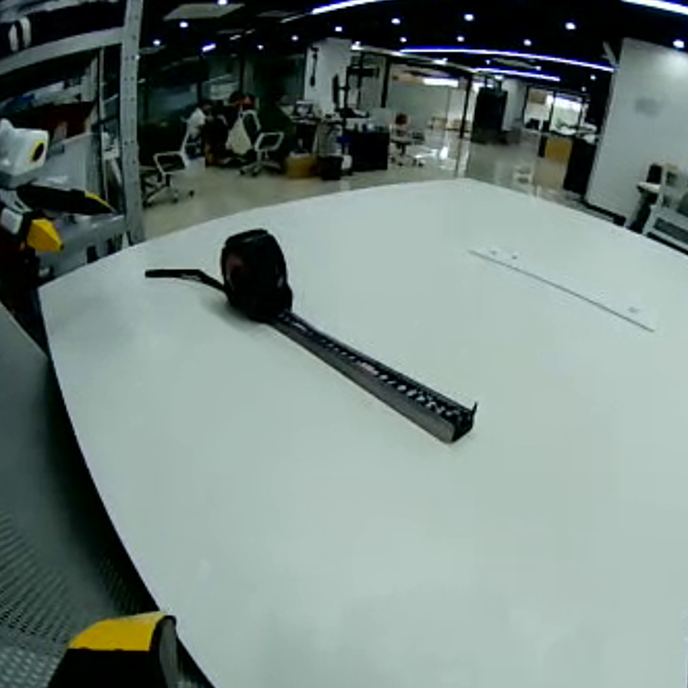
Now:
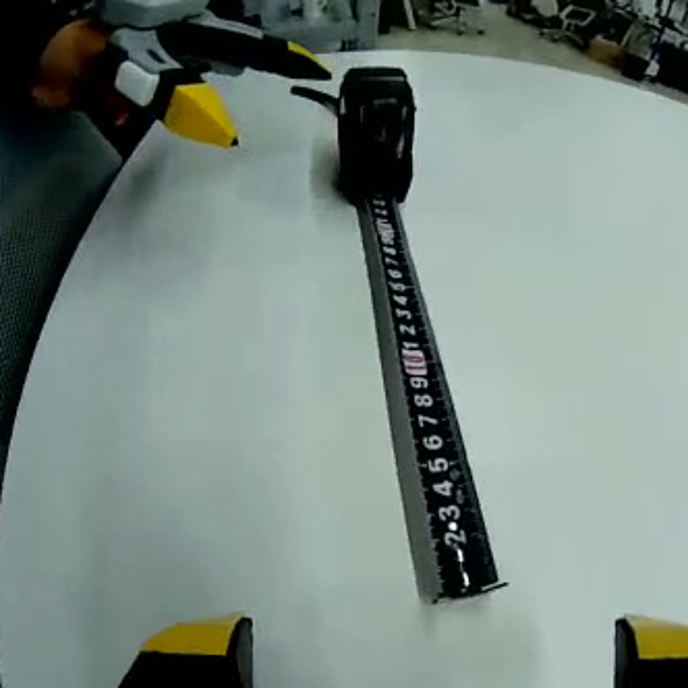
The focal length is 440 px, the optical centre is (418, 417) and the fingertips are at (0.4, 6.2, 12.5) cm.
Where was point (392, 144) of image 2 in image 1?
[274, 281]
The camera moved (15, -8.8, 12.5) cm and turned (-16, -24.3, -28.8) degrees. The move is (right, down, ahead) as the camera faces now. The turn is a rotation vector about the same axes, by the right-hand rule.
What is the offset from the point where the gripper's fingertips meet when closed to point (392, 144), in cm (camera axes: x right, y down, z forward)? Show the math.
Match in image 1: (274, 281)
Lens distortion: large, but it has little effect on this depth
Without the rotation = (274, 281) rotated by (16, 24.3, 28.8) degrees = (580, 122)
Parallax in x = 580 - 392 = 188 px
Pixels from centre = 580 - 418 = 162 px
Depth = (focal length * move right - pixels from centre * move ahead) / parallax = (440 * 15 - 162 * 12.5) / 188 = (6600 - 2025) / 188 = 4575 / 188 = 24.3 cm
Right of the camera: about -1.7 cm
Down from the camera: about -17.6 cm
From the fingertips = (right, down, depth) - fingertips = (-1.7, -17.6, 24.3) - (0.4, 6.2, 12.5) = (-2.1, -23.8, 11.8) cm
Is that point where the fingertips would close? no
